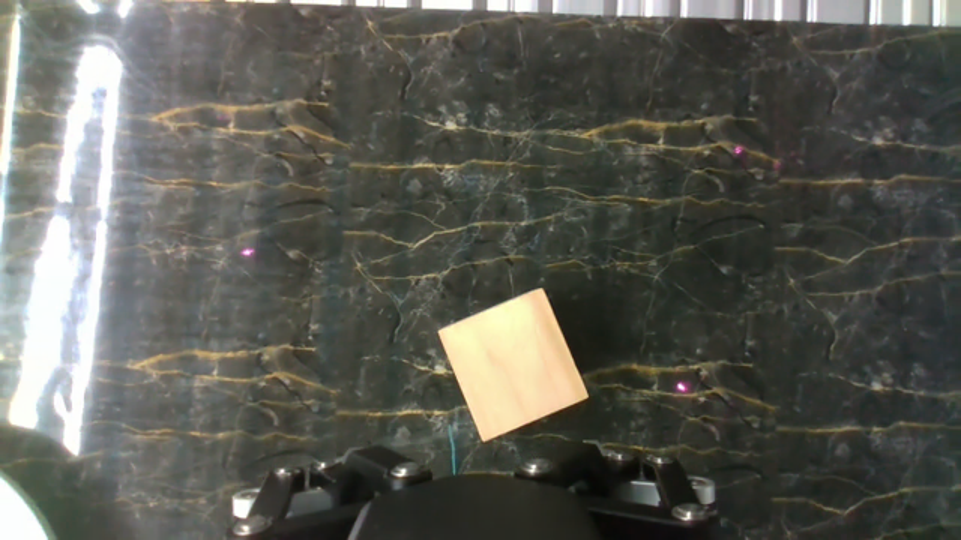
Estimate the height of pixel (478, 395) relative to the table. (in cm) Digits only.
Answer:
5.6
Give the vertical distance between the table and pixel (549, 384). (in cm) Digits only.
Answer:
5.5
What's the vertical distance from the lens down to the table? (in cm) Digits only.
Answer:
39.6
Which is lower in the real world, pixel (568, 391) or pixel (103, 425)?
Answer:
pixel (103, 425)
